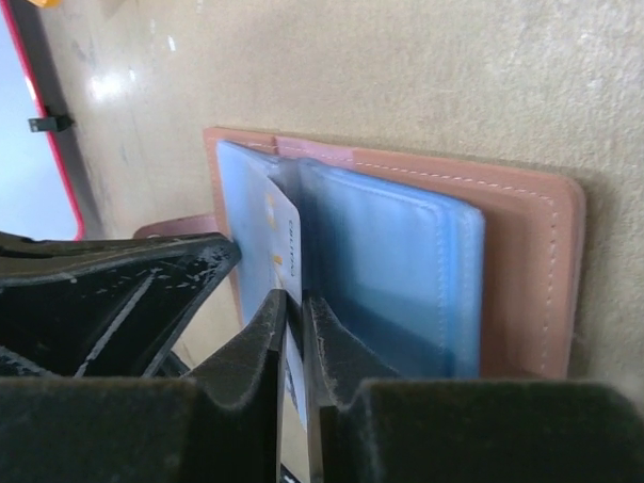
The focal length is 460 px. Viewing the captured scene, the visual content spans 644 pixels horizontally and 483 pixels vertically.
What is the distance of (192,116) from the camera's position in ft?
0.697

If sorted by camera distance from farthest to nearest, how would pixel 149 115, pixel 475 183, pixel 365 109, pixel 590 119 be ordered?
pixel 149 115
pixel 365 109
pixel 475 183
pixel 590 119

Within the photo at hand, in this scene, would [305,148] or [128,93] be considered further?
[128,93]

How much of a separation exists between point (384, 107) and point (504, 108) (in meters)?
0.033

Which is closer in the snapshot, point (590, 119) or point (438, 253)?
point (590, 119)

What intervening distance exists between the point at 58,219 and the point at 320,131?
45.1cm

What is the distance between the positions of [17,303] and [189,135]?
0.353ft

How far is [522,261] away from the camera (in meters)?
0.097

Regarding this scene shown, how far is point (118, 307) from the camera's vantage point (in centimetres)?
17.4

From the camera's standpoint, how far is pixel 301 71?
139 mm

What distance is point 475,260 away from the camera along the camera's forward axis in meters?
0.097

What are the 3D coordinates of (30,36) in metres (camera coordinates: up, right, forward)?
(0.199, -0.284, 0.437)

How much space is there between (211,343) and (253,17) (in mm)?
216

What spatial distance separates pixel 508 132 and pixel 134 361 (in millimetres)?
159

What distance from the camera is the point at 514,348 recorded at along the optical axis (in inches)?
4.12

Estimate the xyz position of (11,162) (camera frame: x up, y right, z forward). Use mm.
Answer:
(83, -326, 467)

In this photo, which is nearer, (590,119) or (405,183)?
(590,119)

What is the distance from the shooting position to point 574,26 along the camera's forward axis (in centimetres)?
7.8

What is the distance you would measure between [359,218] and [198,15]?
115 mm

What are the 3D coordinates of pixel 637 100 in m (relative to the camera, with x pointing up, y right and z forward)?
(0.022, 0.049, 0.074)

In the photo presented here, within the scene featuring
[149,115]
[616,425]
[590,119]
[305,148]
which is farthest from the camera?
[149,115]

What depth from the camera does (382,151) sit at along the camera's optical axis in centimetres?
12.1

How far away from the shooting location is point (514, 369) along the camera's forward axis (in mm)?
106
